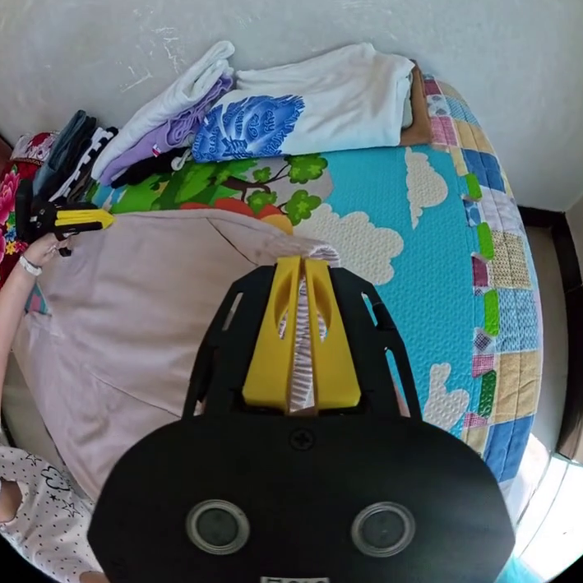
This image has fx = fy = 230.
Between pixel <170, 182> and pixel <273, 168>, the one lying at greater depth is pixel <170, 182>.
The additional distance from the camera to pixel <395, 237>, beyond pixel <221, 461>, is 20 centimeters.
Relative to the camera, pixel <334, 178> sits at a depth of 29 centimeters.
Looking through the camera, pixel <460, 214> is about 22 centimeters away.
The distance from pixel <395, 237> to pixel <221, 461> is 26 centimeters.
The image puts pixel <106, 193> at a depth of 50 centimeters.
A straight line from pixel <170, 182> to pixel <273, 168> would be 23 centimeters long.
